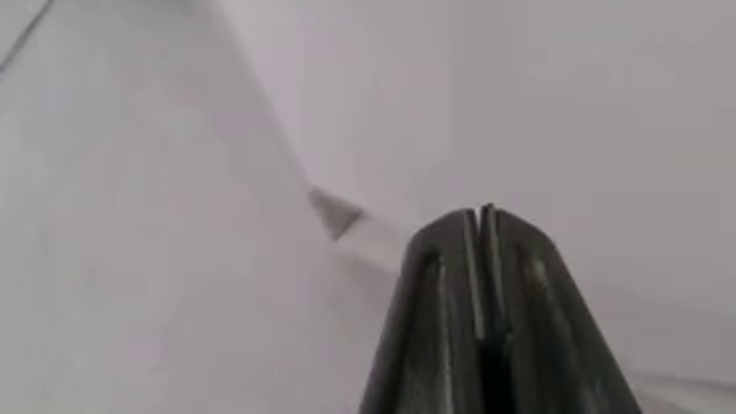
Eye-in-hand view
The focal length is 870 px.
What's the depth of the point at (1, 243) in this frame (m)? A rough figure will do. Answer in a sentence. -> In camera coordinates, the point at (1, 243) has a depth of 1.22 m.
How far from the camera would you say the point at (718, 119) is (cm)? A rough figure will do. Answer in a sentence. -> The estimated depth of the point at (718, 119) from the camera is 50 cm.
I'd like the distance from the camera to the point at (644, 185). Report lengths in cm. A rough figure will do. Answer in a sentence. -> The depth of the point at (644, 185) is 59 cm.
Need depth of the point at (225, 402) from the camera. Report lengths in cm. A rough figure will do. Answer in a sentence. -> The point at (225, 402) is at a depth of 103 cm.
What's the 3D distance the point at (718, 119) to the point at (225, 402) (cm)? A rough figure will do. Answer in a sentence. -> The real-world distance between the point at (718, 119) and the point at (225, 402) is approximately 71 cm.
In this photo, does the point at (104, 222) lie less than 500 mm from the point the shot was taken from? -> No
